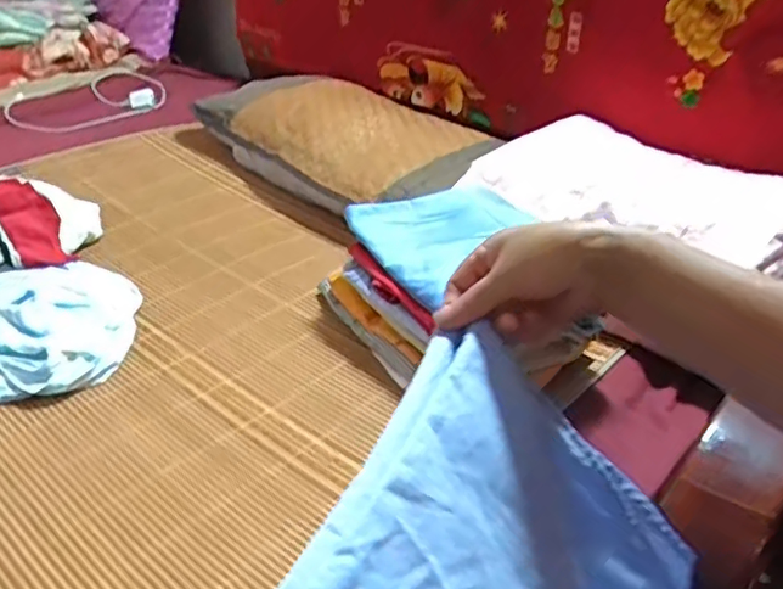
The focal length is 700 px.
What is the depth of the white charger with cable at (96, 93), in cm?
150.4
